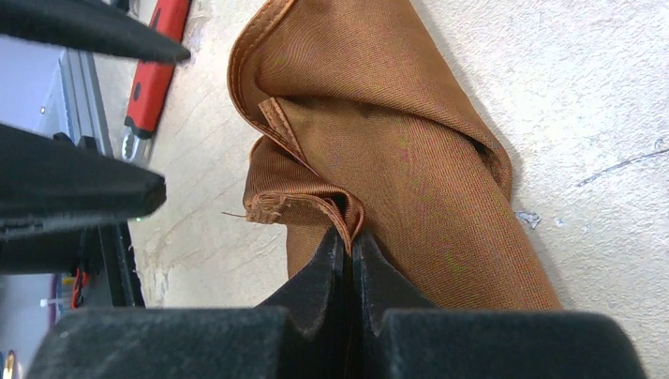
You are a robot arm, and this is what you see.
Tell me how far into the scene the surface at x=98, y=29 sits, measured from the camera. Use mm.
I'd say 83 mm.
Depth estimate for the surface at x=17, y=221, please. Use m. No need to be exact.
0.09 m from the camera.
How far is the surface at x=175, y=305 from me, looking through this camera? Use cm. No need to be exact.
It's 26 cm away.
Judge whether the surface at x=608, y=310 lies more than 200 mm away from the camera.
no
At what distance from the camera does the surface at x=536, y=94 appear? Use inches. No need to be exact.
5 in.
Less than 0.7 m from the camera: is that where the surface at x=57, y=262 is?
yes
